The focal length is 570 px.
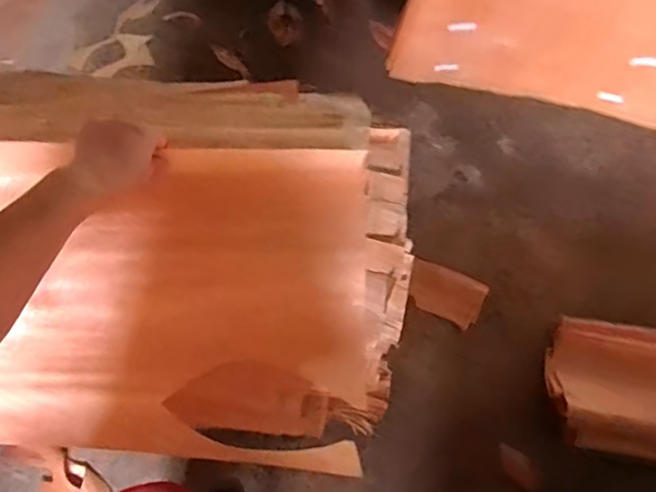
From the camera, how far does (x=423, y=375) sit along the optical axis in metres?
1.49

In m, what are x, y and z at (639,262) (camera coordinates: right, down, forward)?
(1.088, 0.067, 2.218)

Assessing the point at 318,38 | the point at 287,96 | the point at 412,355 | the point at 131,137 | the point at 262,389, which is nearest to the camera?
the point at 131,137

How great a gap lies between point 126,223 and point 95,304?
94 mm

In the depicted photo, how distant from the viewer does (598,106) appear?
66.42 inches

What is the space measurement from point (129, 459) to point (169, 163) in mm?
1023

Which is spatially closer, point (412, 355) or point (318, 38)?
point (412, 355)

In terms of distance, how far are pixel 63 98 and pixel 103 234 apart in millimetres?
362

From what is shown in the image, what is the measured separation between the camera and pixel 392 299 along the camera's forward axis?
2.604 feet

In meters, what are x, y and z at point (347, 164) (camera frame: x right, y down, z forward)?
(0.016, -0.082, 0.601)

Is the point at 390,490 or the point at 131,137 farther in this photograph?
the point at 390,490

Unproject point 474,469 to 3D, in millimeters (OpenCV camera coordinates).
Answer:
(344, 540, 1408)

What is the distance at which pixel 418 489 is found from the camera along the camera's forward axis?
4.532ft

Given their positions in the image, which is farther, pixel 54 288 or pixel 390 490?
pixel 390 490

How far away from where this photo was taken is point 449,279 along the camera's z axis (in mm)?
1552

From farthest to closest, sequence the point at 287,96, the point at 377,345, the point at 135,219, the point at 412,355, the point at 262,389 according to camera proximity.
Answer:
the point at 412,355
the point at 287,96
the point at 377,345
the point at 262,389
the point at 135,219

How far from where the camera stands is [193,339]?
0.59 m

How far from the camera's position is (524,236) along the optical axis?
6.202ft

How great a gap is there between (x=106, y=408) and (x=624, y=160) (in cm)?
206.6

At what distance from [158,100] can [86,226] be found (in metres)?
0.32

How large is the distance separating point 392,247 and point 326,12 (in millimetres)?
1449

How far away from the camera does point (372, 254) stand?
80.3 centimetres

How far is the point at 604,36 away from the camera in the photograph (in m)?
1.52
